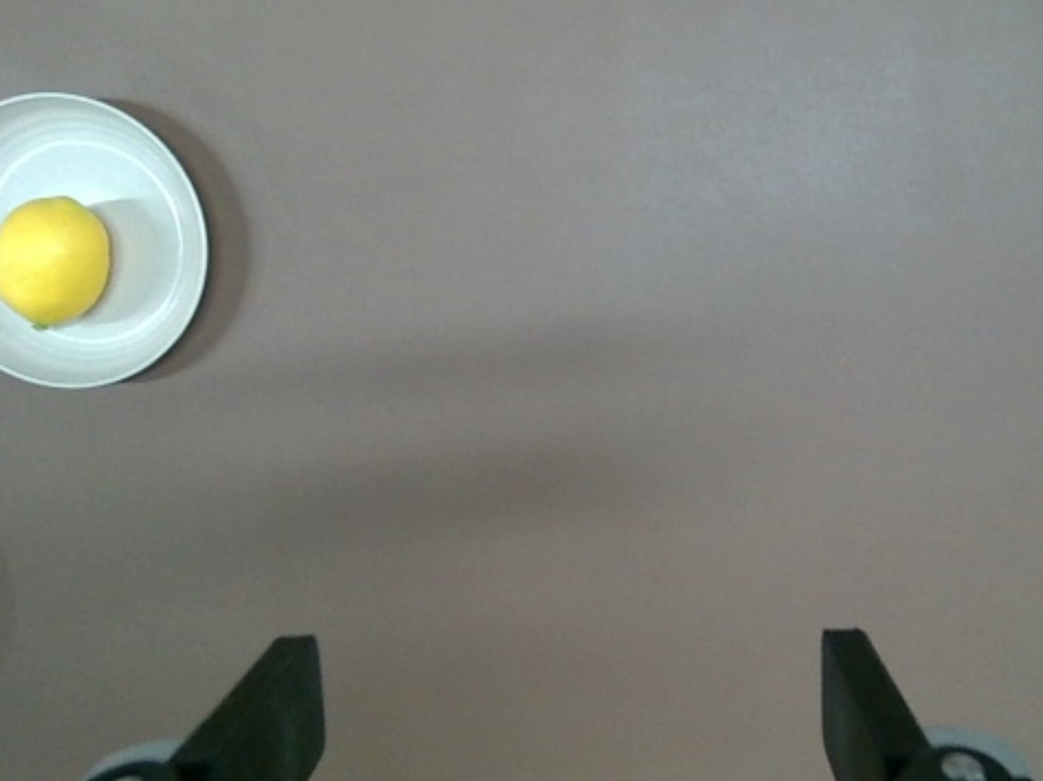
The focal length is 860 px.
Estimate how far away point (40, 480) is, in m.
0.61
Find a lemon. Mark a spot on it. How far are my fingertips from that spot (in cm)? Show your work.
Where the fingertips would meet: at (574, 643), depth ≈ 16.4 cm
Lemon: at (49, 265), depth ≈ 53.3 cm
Forward = object depth - fingertip depth = 53.3 - 16.4 = 36.9 cm
Right of the fingertips ≈ -35.6 cm
Down from the fingertips ≈ -10.3 cm
Distance = √(forward² + right² + down²) = √(36.9² + (-35.6)² + (-10.3)²) = 52.3 cm
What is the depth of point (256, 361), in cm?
60.0
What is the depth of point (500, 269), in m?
0.59
